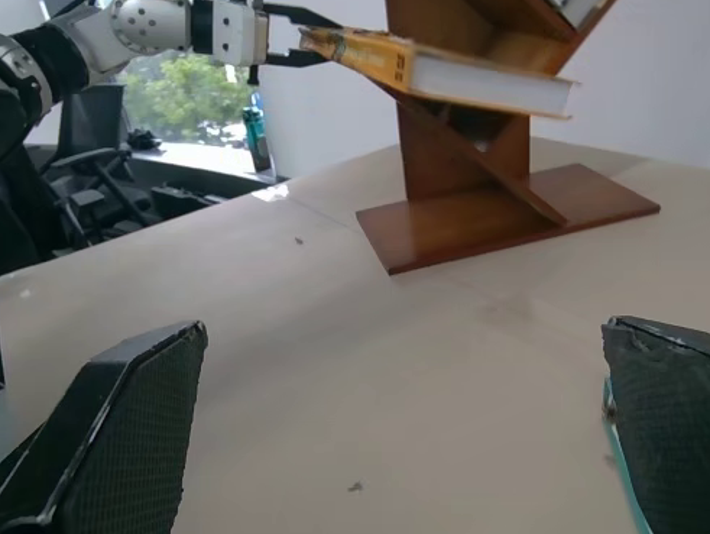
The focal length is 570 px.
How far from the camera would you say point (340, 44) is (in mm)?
479

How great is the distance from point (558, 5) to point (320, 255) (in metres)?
0.319

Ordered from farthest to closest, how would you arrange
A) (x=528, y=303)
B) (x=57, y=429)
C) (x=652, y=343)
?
(x=528, y=303) > (x=652, y=343) > (x=57, y=429)

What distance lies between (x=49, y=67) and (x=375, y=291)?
321mm

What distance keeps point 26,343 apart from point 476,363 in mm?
426

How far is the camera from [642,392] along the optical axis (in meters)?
0.087

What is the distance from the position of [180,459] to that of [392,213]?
580 mm

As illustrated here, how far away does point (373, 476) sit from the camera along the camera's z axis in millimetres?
329

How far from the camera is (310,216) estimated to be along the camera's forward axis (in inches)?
28.06

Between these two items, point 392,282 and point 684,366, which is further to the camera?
point 392,282

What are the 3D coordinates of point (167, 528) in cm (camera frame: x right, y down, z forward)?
(-2.7, 3.7, 7.8)

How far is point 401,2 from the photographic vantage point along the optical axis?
0.599 meters

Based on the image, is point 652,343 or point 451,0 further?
point 451,0

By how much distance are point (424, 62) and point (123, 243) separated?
0.512m

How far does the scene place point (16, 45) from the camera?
1.372 ft

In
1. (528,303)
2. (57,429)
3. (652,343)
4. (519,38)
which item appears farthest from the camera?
(519,38)

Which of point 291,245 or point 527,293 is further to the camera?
point 291,245

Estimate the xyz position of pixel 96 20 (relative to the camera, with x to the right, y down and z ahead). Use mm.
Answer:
(-216, -205, 470)

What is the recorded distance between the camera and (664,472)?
0.080 metres

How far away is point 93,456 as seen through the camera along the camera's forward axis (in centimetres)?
6.2

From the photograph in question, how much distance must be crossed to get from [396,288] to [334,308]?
0.060m

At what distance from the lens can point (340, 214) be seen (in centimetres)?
69.8

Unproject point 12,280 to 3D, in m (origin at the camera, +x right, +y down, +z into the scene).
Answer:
(-0.427, 0.016, 0.696)
